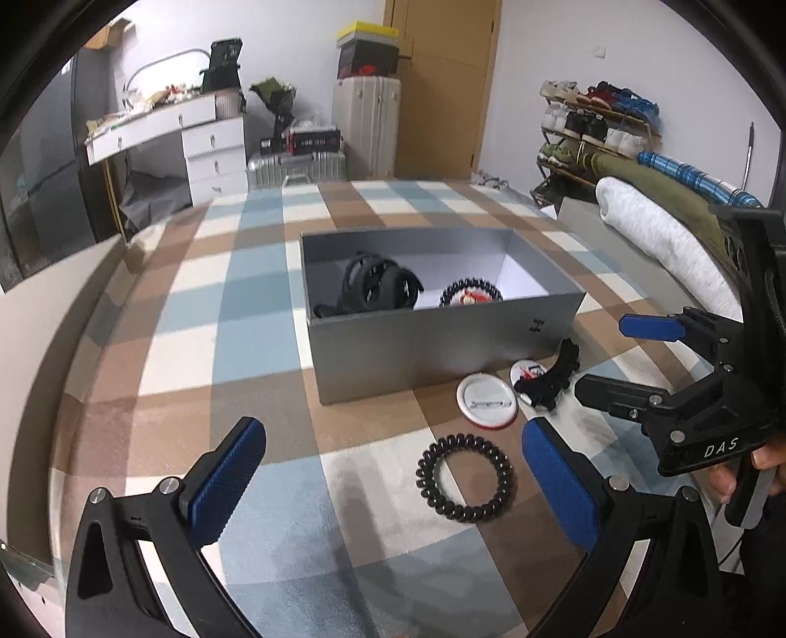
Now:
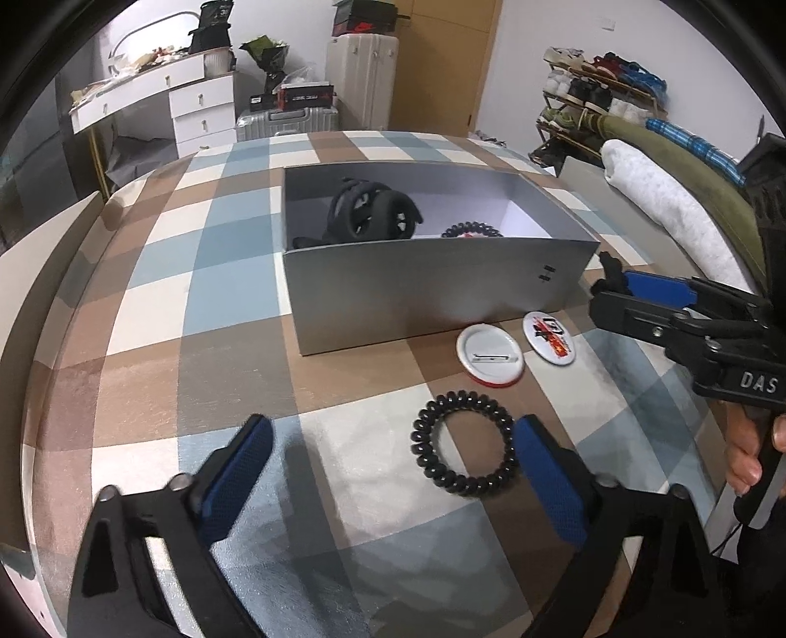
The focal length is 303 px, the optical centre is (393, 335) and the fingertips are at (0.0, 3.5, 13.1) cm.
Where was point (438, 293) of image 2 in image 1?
[440, 351]
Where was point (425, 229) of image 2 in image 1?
[427, 287]
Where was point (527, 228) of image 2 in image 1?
[521, 282]
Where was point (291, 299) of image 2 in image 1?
[312, 355]
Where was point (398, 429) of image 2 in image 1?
[405, 466]
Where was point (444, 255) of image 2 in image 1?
[444, 320]
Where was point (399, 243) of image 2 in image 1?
[405, 314]
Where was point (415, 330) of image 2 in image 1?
[420, 381]
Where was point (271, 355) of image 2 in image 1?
[295, 403]
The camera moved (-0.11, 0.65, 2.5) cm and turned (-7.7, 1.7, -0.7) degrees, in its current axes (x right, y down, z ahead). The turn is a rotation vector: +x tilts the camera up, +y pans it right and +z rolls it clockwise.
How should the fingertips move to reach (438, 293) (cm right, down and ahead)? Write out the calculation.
Match in image 1: (440, 351)
Lens distortion: small
Without the rotation = (440, 351) rotated by (7.7, -1.7, 0.7) degrees = (431, 311)
Disparity in y = 311 - 293 = 18 px
Pixels from centre = 311 - 335 = -24 px
Depth = (focal length × move down - pixels from centre × move ahead) / disparity = (303 × 0.65 - (-24) × 2.5) / 18 = (196.95 - (-60)) / 18 = 256.95 / 18 = 14.3 cm
Right of the camera = (x - centre x) × depth / focal length = (438 - 393) × 14.3 / 303 = 2.1 cm
Down from the camera = (y - centre y) × depth / focal length = (293 - 335) × 14.3 / 303 = -2.0 cm
Offset = (right, down, depth) - fingertips = (2.1, -2.0, 14.3) - (0.0, 3.5, 13.1) = (2.1, -5.5, 1.2) cm
Between the fingers? no
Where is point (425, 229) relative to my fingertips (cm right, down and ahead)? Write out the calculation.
Match in image 1: (427, 287)
Lens distortion: too large to triangulate
Estimated depth ≈ 22.4 cm
Right of the camera ≈ 2.5 cm
Down from the camera ≈ -8.2 cm
Offset = (right, down, depth) - fingertips = (2.5, -8.2, 22.4) - (0.0, 3.5, 13.1) = (2.5, -11.7, 9.3) cm
Between the fingers? no
